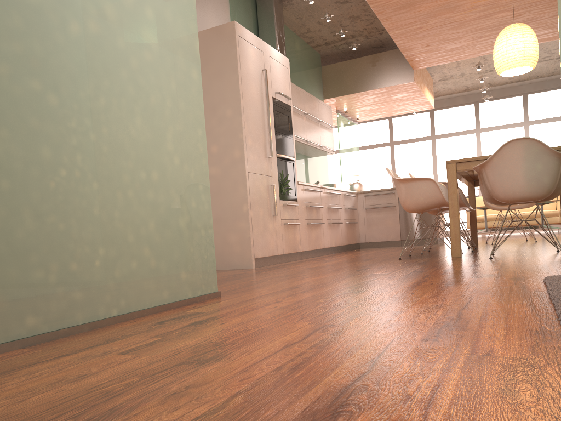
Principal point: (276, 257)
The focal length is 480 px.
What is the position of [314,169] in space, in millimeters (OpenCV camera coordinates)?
(611, -1449, 7932)

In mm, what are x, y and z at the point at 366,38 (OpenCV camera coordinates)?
(1457, -3565, 7882)

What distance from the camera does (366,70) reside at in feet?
26.6

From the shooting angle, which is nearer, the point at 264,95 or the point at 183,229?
the point at 183,229

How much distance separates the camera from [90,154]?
174 cm

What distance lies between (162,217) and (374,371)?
138 cm

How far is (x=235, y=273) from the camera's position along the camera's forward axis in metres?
4.01

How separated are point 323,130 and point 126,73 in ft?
18.6

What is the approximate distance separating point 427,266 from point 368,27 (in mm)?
5443

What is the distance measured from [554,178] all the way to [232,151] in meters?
2.67

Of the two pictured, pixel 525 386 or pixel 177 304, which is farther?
pixel 177 304

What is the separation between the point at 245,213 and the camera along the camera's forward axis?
451 centimetres

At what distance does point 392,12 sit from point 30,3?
5044 millimetres

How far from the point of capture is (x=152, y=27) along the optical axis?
208cm

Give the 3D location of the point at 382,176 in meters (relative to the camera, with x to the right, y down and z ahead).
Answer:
(2.73, -2.10, 12.53)

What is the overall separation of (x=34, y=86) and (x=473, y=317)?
1.54 metres

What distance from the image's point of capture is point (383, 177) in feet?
41.1

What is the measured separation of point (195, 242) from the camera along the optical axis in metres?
2.28

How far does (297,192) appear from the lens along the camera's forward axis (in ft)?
18.1

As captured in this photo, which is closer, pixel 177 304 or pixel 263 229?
pixel 177 304

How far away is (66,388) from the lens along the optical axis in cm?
99

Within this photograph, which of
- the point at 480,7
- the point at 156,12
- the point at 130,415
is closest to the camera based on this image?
the point at 130,415

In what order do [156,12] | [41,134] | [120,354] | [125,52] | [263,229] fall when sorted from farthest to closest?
[263,229], [156,12], [125,52], [41,134], [120,354]
